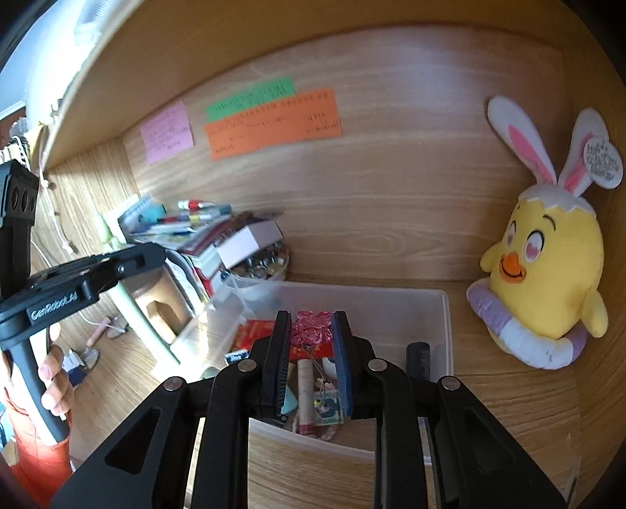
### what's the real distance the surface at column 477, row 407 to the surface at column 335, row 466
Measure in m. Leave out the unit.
0.177

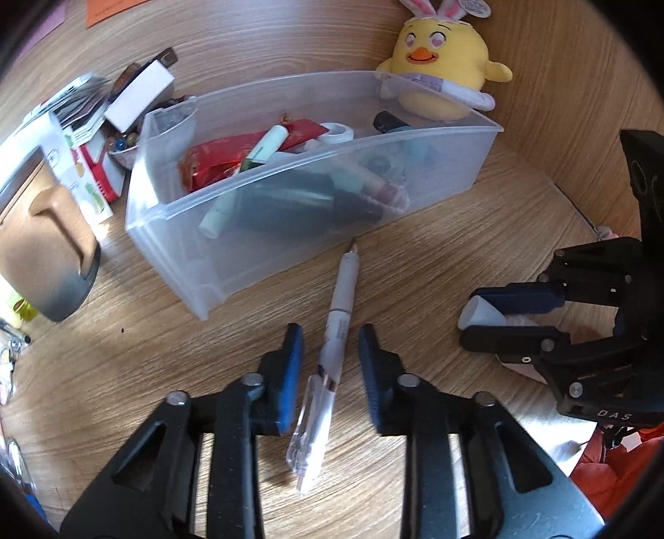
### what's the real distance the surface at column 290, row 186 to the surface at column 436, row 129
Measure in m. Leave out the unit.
0.093

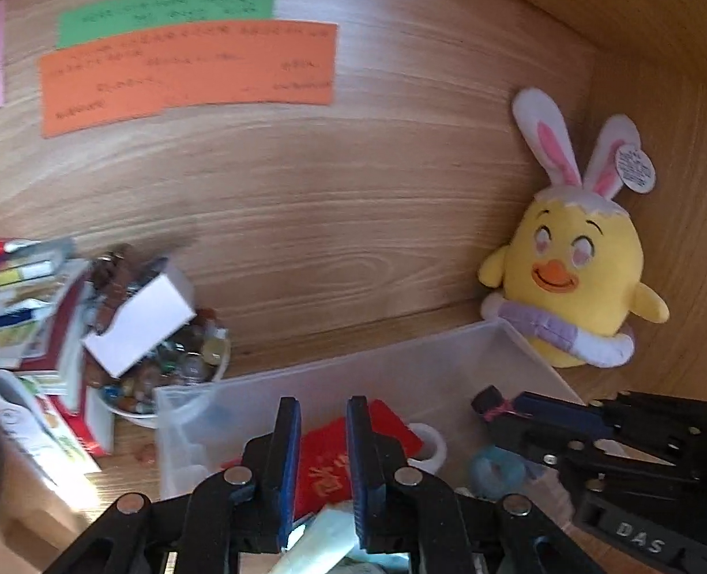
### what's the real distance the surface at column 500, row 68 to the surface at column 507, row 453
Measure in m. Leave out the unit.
0.324

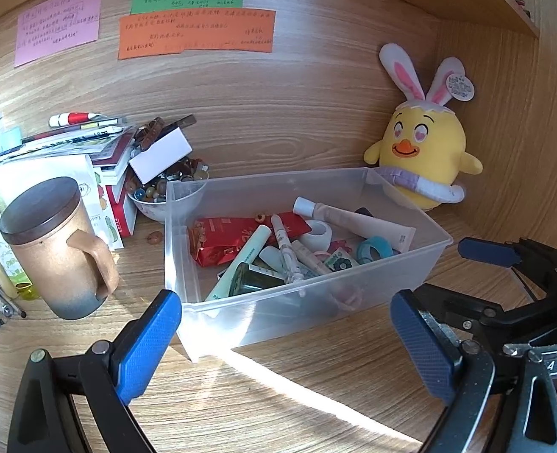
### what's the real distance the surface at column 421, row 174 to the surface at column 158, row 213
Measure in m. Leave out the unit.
0.354

